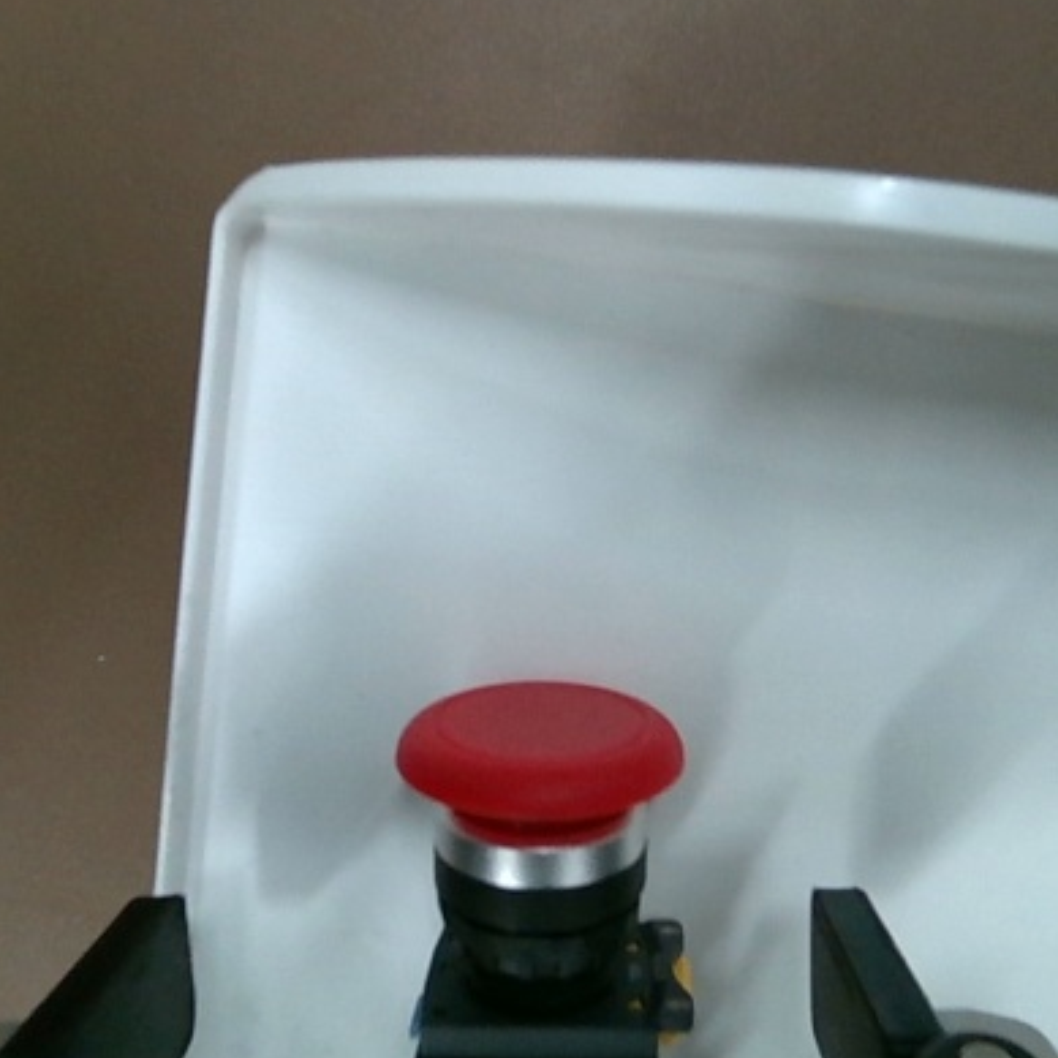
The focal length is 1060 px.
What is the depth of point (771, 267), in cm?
13.2
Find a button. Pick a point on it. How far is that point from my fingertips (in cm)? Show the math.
Where the fingertips would meet: at (500, 909), depth: about 16.4 cm
Button: at (539, 757), depth: about 14.1 cm
Ahead = object depth - fingertip depth = 14.1 - 16.4 = -2.3 cm
Right of the fingertips: about 0.7 cm
Down from the fingertips: about -2.9 cm
Total distance = sqrt(ahead^2 + right^2 + down^2) = sqrt((-2.3)^2 + 0.7^2 + (-2.9)^2) = 3.8 cm
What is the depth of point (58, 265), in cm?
30.1
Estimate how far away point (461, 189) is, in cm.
11.2
